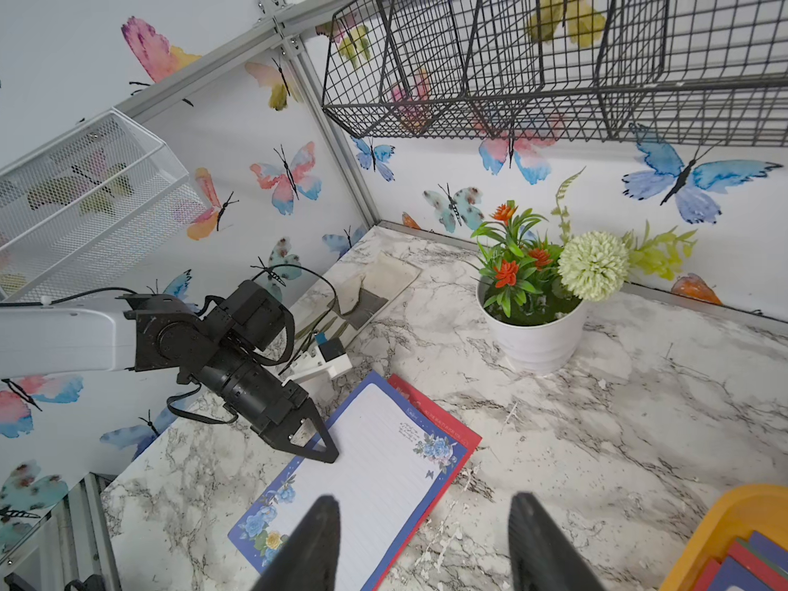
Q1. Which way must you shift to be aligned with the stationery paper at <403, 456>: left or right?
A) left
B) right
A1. A

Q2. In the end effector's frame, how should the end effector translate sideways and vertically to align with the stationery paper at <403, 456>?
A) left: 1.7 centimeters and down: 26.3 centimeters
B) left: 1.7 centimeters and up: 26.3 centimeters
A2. A

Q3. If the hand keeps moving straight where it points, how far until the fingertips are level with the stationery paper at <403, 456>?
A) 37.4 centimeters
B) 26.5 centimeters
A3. B

